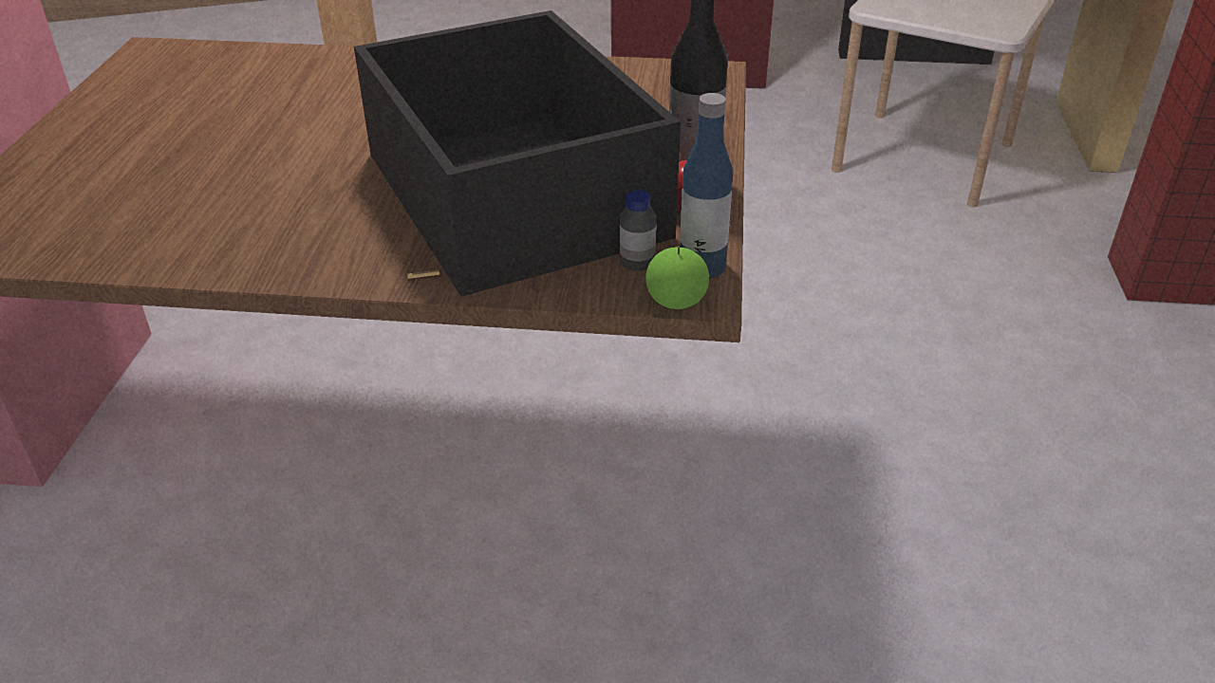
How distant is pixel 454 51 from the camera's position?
1572mm

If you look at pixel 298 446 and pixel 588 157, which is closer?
pixel 588 157

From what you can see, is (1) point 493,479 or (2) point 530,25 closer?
(2) point 530,25

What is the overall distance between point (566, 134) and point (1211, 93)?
4.683ft

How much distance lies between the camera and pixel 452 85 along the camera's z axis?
1.601 m

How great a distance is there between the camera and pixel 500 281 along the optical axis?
1.352 meters

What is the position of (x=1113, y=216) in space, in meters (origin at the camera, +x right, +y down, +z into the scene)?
(1.325, -0.327, 2.846)

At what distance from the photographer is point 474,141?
1.647 meters

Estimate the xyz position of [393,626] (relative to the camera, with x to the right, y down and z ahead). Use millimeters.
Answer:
(-361, 481, 1834)

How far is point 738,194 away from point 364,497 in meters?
0.982

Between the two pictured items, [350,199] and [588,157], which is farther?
[350,199]

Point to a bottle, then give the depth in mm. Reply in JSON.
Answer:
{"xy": [708, 189], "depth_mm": 1285}

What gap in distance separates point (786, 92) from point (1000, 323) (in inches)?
49.25

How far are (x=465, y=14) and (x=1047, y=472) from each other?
2704mm

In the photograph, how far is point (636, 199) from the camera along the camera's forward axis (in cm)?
133.2

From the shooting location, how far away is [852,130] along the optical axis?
3231 millimetres

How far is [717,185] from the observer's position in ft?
4.212

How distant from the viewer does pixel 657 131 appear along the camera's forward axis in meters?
1.327
